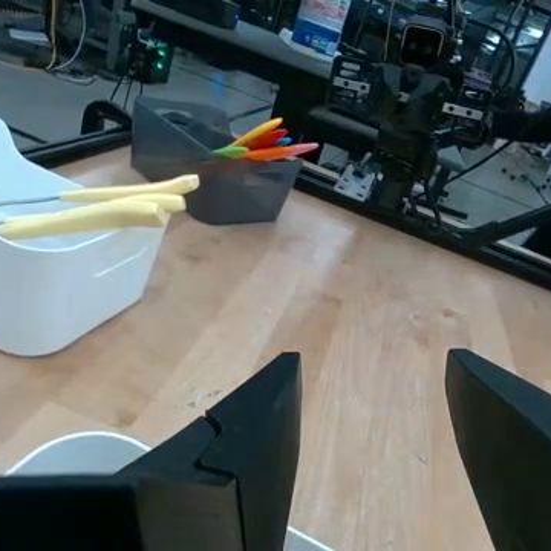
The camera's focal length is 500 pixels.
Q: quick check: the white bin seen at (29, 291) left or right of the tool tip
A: left
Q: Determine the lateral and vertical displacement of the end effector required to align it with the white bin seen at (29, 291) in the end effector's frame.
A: Left 6.9 inches, down 1.7 inches.
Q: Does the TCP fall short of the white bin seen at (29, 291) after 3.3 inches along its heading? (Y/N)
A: Y.
